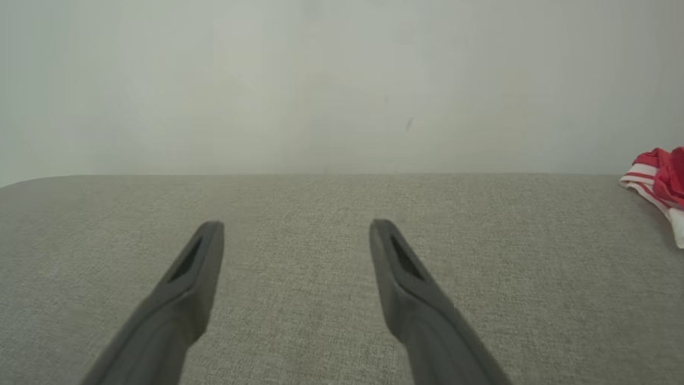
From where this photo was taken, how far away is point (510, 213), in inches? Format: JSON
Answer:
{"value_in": 11}
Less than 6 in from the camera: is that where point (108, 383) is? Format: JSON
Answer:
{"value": true}
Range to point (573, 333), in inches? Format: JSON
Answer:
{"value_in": 7}
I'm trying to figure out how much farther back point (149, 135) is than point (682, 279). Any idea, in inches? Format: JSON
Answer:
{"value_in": 15}
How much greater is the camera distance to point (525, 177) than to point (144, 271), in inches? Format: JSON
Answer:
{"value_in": 4}
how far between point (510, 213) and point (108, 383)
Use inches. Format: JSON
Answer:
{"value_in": 11}
